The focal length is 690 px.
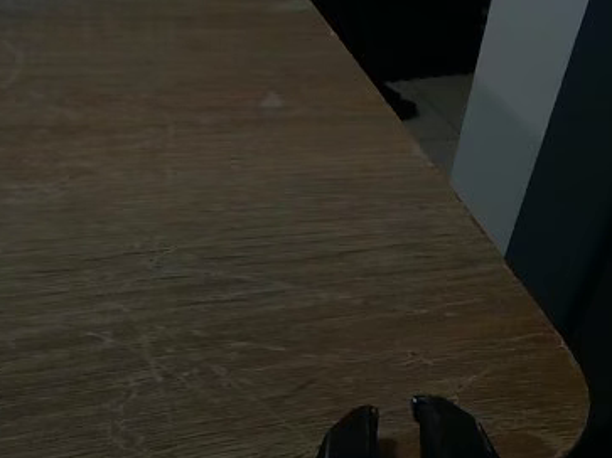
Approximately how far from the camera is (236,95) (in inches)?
9.39

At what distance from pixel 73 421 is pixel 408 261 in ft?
0.273

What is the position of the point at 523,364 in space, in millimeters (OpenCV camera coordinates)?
(44, 28, 135)

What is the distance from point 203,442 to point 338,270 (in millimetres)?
56

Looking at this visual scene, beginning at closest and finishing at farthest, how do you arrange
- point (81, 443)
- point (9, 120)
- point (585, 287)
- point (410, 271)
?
point (81, 443) < point (410, 271) < point (9, 120) < point (585, 287)

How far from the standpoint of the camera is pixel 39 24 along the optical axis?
11.00 inches

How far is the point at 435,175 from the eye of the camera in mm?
198

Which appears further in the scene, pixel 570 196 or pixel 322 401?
pixel 570 196

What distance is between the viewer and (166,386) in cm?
12.2

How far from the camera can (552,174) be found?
0.647 m

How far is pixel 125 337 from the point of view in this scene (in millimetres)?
132

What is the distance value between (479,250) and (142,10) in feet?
0.680

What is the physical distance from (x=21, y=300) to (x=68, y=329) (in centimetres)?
1.5

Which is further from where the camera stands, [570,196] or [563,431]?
[570,196]

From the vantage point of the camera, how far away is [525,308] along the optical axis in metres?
0.150

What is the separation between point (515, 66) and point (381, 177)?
51.4 cm

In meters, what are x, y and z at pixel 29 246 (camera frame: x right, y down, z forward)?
(-0.062, 0.004, 0.156)

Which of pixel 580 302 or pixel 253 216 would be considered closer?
pixel 253 216

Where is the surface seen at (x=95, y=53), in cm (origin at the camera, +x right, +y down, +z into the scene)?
(-7.8, -6.5, 26.1)

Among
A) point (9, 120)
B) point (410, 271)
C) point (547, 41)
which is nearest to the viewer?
point (410, 271)

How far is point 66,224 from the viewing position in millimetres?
164

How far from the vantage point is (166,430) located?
0.375 ft

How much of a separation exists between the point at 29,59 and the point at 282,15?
0.386 ft
